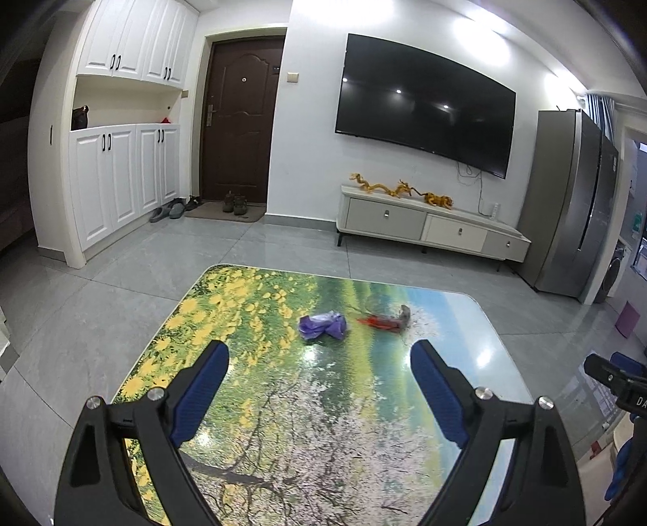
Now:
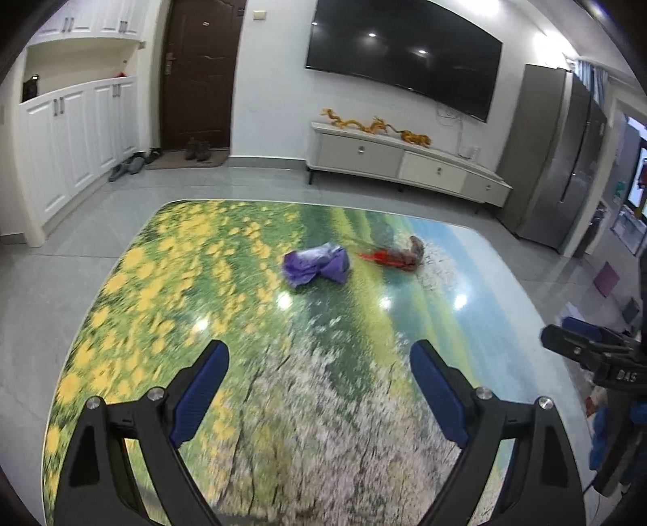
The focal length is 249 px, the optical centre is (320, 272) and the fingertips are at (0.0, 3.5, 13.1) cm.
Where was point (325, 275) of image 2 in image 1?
[328, 333]
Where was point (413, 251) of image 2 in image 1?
[400, 318]
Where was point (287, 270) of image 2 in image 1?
[302, 328]
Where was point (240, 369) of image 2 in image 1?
[263, 388]
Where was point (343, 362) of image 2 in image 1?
[331, 391]
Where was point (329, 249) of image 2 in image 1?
[332, 316]
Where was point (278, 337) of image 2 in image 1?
[290, 371]
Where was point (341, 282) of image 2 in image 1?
[340, 339]
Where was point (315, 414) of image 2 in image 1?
[307, 420]
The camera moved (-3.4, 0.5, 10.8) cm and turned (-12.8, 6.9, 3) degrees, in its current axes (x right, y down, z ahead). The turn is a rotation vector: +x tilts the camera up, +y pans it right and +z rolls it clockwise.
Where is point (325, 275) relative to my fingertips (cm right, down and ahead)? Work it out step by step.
In image 1: (328, 333)
Lens distortion: small
Without the rotation = (328, 333) rotated by (12.8, -6.9, -3) degrees = (300, 277)
Parallax in x = 300 − 325 = -25 px
Pixels from centre = 300 − 320 = -20 px
Depth = (focal length × move right − pixels from centre × move ahead) ÷ parallax = (249 × (-3.4) − (-20) × 10.8) ÷ (-25) = (-846.6 − (-216)) ÷ (-25) = -630.6 ÷ (-25) = 25.2 cm
Right of the camera = (x − centre x) × depth ÷ focal length = (325 − 320) × 25.2 ÷ 249 = 0.5 cm
Down from the camera = (y − centre y) × depth ÷ focal length = (275 − 272) × 25.2 ÷ 249 = 0.3 cm
From the fingertips = (right, down, depth) − fingertips = (0.5, 0.3, 25.2) − (0.0, 3.5, 13.1) = (0.5, -3.2, 12.1) cm
Between the fingers? no
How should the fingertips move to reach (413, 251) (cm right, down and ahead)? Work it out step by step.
In image 1: (400, 318)
Lens distortion: small
Without the rotation = (400, 318) rotated by (12.8, -6.9, -3) degrees = (368, 258)
Parallax in x = 368 − 413 = -45 px
Pixels from centre = 368 − 320 = 48 px
Depth = (focal length × move right − pixels from centre × move ahead) ÷ parallax = (249 × (-3.4) − 48 × 10.8) ÷ (-45) = (-846.6 − 518.4) ÷ (-45) = -1365 ÷ (-45) = 30.3 cm
Right of the camera ≈ 12.0 cm
Down from the camera ≈ -2.7 cm
From the fingertips = (right, down, depth) − fingertips = (12.0, -2.7, 30.3) − (0.0, 3.5, 13.1) = (12.0, -6.2, 17.2) cm
Between the fingers? no
